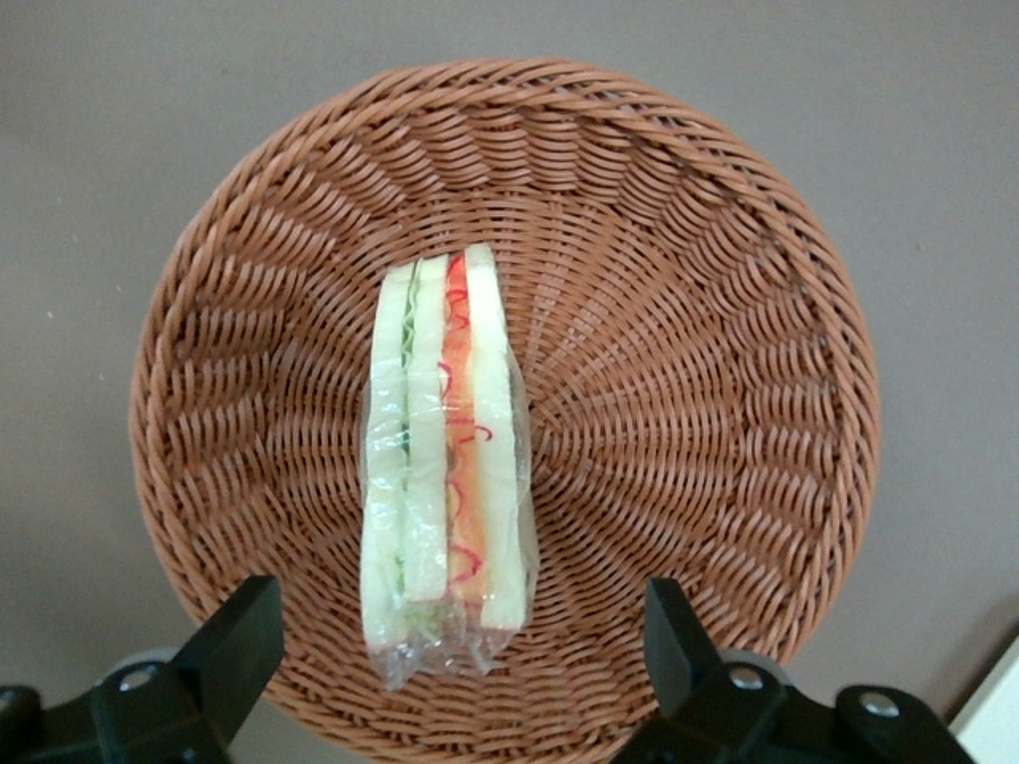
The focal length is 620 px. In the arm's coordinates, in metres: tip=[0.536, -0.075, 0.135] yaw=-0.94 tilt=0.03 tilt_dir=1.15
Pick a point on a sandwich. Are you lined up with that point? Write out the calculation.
Sandwich: at (445, 486)
Where the gripper would land: (473, 561)
Offset right in the picture ≈ -0.009 m
Offset up in the picture ≈ 0.019 m
Picture right, in the arm's axes = (cos(yaw), sin(yaw)) = (cos(-0.94), sin(-0.94)) = (0.590, -0.808)
Picture up, in the arm's axes = (-sin(yaw), cos(yaw)) = (0.808, 0.590)
Move = offset right × picture right + offset up × picture up = -0.009 × (0.590, -0.808) + 0.019 × (0.808, 0.590) = (0.010, 0.018) m
Goal = tip + move = (0.536, -0.075) + (0.010, 0.018) = (0.546, -0.057) m
Distance to move = √(0.010² + 0.018²) = 0.021 m
Lined up (within 0.02 m)? 0.021 ≥ 0.02, so no
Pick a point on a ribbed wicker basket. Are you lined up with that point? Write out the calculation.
Ribbed wicker basket: at (717, 366)
Where the gripper would land: (473, 561)
Offset right in the picture ≈ 0.102 m
Offset up in the picture ≈ 0.045 m
Picture right, in the arm's axes = (cos(yaw), sin(yaw)) = (cos(-0.94), sin(-0.94)) = (0.590, -0.808)
Picture up, in the arm's axes = (-sin(yaw), cos(yaw)) = (0.808, 0.590)
Move = offset right × picture right + offset up × picture up = 0.102 × (0.590, -0.808) + 0.045 × (0.808, 0.590) = (0.097, -0.056) m
Goal = tip + move = (0.536, -0.075) + (0.097, -0.056) = (0.633, -0.131) m
Distance to move = √(0.097² + (-0.056)²) = 0.112 m
Lined up (within 0.02 m)? 0.112 ≥ 0.02, so no
